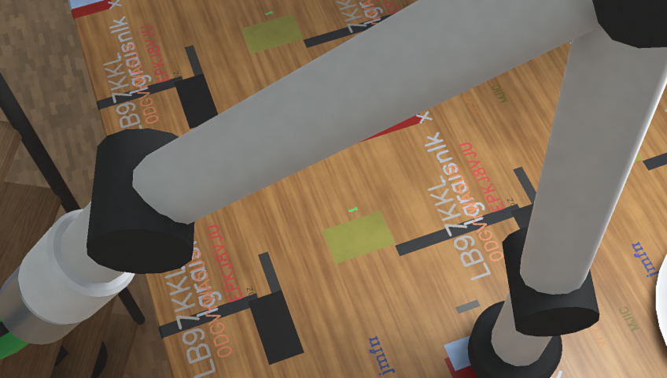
**Question:** So how far away from us is pixel x=601, y=276 in this picture? [centimeters]
**Answer:** 76.9

**Question:** How far does pixel x=294, y=249 lie from the point of view of this shot? [centimeters]
**Answer:** 78.8

**Question:** Depth difference? pixel x=93, y=322 vs. pixel x=506, y=326. [centimeters]
**Answer:** 77.6

**Question:** In this picture, how far from the camera is pixel x=98, y=261? [centimeters]
**Answer:** 46.8

**Question:** Let me know the depth of pixel x=508, y=365. [centimeters]
**Answer:** 69.4

